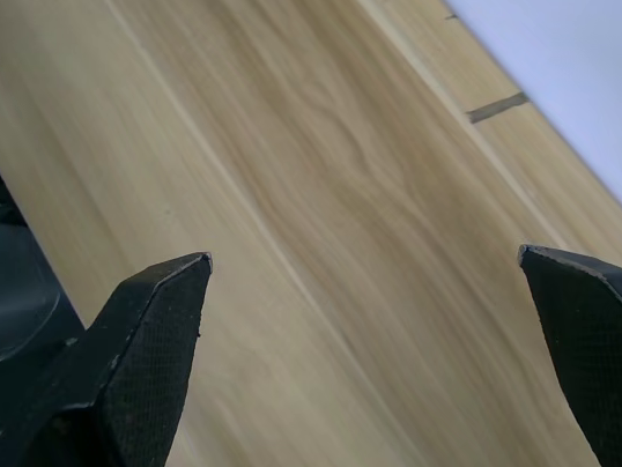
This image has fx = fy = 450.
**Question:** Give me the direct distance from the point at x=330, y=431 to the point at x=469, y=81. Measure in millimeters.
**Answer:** Roughly 227 millimeters.

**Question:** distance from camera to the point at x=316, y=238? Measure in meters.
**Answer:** Roughly 0.253 meters from the viewpoint.

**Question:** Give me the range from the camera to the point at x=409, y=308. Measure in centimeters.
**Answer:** Looks like 25.0 centimeters.

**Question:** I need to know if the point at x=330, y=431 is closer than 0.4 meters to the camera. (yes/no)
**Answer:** Yes

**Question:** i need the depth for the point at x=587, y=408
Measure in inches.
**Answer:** About 3.0 inches.

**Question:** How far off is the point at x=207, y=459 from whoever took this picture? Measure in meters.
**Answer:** 0.224 meters from the camera.

